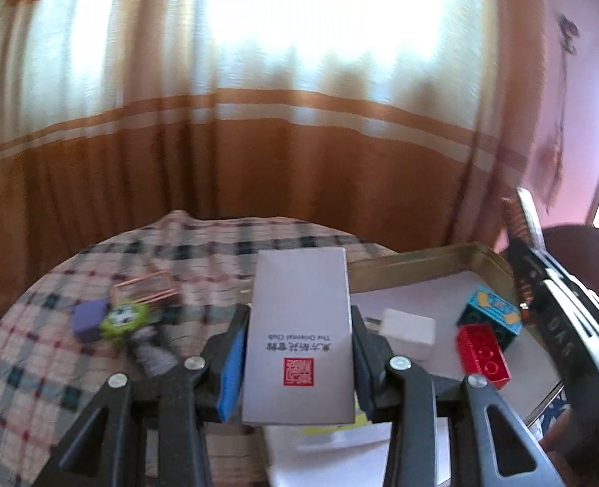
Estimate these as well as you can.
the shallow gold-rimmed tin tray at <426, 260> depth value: 263mm.
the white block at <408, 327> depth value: 203mm.
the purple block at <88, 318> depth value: 187mm.
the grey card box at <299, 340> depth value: 95mm.
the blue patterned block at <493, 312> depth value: 195mm.
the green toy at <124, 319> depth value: 183mm.
